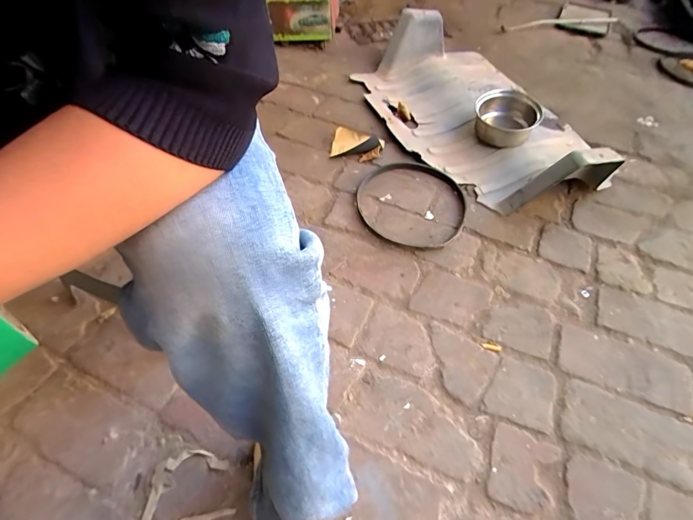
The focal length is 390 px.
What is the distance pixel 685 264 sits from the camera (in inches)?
32.65

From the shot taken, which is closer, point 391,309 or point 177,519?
point 177,519

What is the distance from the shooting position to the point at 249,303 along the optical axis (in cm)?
23.9

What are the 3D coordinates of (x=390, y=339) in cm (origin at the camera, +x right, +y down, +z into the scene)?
(8.1, 14.8, 73.1)

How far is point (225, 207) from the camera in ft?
0.760

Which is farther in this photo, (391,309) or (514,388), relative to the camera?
(391,309)

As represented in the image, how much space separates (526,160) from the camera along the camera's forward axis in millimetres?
1027

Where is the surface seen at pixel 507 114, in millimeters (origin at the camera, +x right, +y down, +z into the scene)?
(434, -392, 1068)

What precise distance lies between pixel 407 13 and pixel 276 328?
1.270m

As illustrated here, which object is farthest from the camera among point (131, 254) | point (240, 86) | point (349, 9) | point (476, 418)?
point (349, 9)

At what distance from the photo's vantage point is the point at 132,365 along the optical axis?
2.224 feet

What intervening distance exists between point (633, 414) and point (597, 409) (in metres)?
0.055

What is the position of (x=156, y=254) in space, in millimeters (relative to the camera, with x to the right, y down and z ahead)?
(-112, -3, 232)

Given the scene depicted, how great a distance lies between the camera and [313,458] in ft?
1.145

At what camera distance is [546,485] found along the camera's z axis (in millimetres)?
593

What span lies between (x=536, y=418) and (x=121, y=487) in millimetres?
647

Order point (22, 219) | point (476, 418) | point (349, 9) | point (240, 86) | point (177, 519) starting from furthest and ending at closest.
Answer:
point (349, 9) → point (476, 418) → point (177, 519) → point (240, 86) → point (22, 219)

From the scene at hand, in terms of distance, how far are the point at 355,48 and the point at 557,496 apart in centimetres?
140.4

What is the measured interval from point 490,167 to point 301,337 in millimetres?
879

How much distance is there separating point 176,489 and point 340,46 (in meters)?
1.409

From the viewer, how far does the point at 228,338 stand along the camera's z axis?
25.4 cm

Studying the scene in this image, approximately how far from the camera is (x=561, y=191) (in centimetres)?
97.5

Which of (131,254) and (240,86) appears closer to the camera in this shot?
(240,86)
